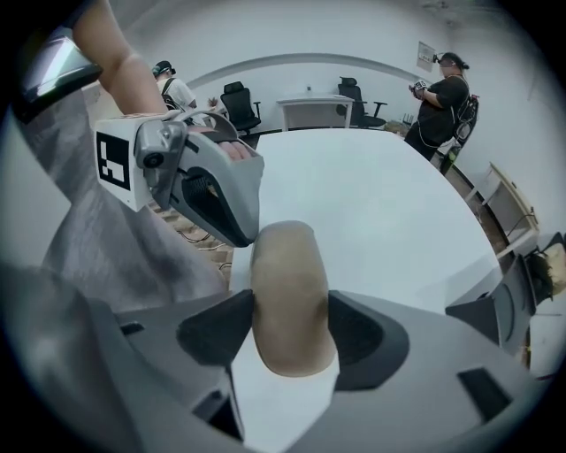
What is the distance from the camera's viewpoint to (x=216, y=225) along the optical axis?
0.437ft

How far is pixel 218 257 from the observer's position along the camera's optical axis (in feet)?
3.385

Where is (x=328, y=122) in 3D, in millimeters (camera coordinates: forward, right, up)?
(2169, 801, 1981)

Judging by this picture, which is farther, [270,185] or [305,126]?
[305,126]

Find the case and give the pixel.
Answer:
[287, 266]

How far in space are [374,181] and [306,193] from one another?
164 millimetres

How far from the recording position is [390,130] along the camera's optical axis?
183.7 centimetres

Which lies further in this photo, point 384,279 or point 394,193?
point 394,193

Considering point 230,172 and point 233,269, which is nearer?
point 230,172

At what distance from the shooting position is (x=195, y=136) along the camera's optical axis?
87 millimetres

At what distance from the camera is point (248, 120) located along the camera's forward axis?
1.894 m

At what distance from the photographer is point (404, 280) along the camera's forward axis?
14.7 centimetres

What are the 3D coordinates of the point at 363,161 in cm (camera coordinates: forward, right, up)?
(31.4, 20.4, 17.0)

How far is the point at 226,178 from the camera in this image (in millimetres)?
100

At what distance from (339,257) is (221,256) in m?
1.076

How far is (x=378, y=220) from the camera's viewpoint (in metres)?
0.209

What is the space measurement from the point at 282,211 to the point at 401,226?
221mm

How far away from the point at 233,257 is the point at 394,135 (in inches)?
29.12
